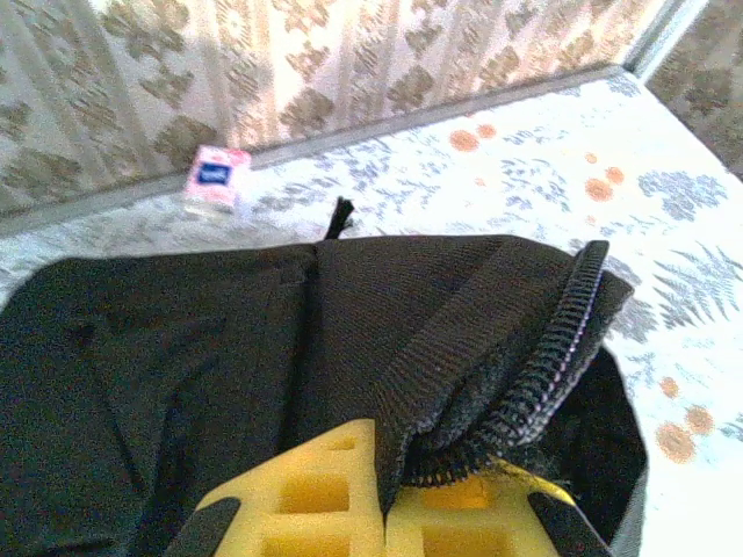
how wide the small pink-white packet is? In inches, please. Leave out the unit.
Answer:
2.1
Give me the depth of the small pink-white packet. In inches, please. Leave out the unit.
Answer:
18.7
